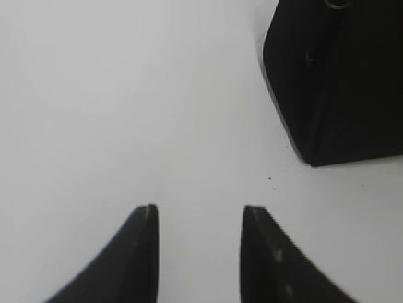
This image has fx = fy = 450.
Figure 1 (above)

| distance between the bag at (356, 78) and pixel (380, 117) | 52 millimetres |
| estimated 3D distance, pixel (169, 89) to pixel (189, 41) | 86 millimetres |
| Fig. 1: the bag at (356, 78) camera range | 367 millimetres |
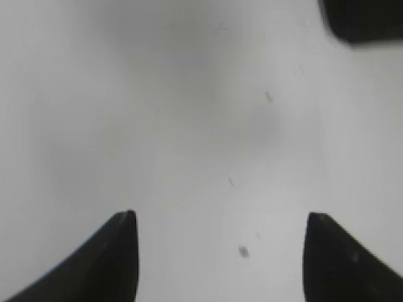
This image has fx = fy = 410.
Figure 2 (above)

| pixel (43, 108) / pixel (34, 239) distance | 69 millimetres |
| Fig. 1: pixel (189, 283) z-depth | 359 millimetres |
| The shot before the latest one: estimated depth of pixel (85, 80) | 494 millimetres |
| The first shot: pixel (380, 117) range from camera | 398 millimetres |
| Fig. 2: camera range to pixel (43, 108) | 206 millimetres |
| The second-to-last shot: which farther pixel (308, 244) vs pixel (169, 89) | Pixel (169, 89) |
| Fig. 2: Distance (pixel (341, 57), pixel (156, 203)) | 117 millimetres |
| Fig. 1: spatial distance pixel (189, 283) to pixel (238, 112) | 186 millimetres |
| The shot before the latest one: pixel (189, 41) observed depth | 541 millimetres |
